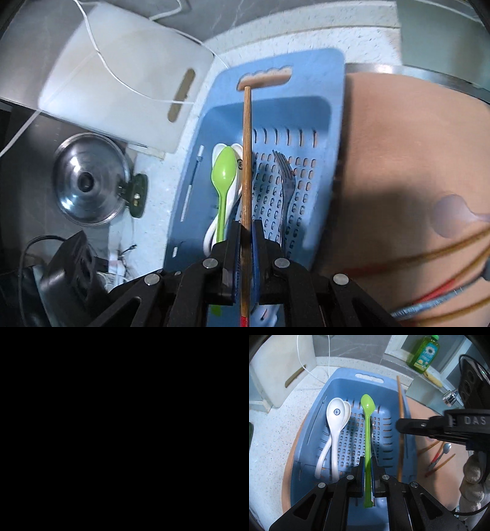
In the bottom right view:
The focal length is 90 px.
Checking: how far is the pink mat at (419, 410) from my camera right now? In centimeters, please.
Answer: The camera is 27.5 cm from the pink mat at (419, 410).
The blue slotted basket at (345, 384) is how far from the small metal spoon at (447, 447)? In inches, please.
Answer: 14.2 in or so.
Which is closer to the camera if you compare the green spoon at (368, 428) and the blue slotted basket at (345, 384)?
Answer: The green spoon, it seems.
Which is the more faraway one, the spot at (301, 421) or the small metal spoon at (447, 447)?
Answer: The small metal spoon at (447, 447), by depth.
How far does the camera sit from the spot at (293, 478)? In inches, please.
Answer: 3.2 in or so.
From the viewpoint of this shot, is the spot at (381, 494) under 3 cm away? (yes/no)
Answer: no
